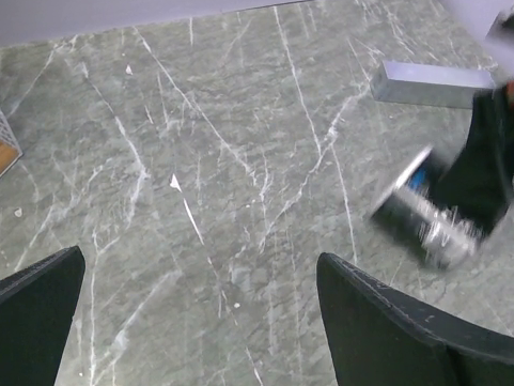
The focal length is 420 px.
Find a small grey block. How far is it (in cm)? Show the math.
Location: (400, 82)
Edge pixels: (372, 80), (476, 89)
Apparent size = √((476 − 372)² + (89 − 80)²) = 104 px
Real size ≈ 14.9 cm
Distance from the camera = focal length × real size / apparent size = 420 × 14.9 / 104 = 60.2 cm
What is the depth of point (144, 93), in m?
0.564
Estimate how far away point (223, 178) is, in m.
0.513
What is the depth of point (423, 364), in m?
0.074
